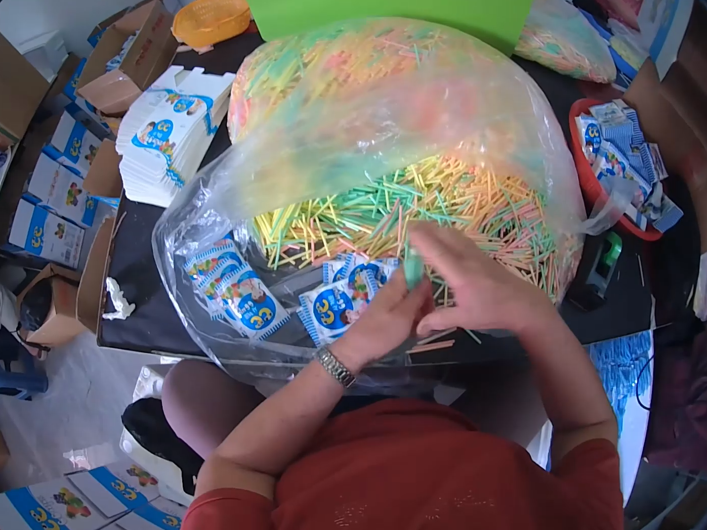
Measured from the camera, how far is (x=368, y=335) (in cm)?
30.8

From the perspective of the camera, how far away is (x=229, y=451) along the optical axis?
0.262 meters

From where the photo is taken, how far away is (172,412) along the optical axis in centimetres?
35.6

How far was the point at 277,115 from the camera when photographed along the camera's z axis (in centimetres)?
39.6

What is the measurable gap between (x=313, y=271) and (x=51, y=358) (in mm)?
1591

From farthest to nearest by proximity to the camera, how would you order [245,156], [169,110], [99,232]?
[99,232] > [169,110] > [245,156]

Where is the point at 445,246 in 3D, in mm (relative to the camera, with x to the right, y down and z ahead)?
(89, -17, 289)

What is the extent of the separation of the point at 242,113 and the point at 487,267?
411mm

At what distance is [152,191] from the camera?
47.6 centimetres

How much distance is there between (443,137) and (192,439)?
573 mm

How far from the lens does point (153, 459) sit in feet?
1.816

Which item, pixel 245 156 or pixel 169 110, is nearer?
pixel 245 156

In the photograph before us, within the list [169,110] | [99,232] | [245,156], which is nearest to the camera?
[245,156]

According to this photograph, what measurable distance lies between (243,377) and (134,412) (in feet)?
1.309

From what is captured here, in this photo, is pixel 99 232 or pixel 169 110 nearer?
pixel 169 110

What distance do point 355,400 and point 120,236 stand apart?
531mm

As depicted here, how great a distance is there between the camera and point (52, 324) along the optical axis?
2.527ft

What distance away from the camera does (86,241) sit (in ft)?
3.681

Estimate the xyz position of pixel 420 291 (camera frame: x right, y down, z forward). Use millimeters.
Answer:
(74, 29, 335)

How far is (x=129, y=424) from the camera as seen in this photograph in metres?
0.508

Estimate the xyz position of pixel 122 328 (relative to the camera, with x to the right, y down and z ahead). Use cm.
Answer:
(-40.0, 11.5, 42.7)

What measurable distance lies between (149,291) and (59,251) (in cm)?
113.4
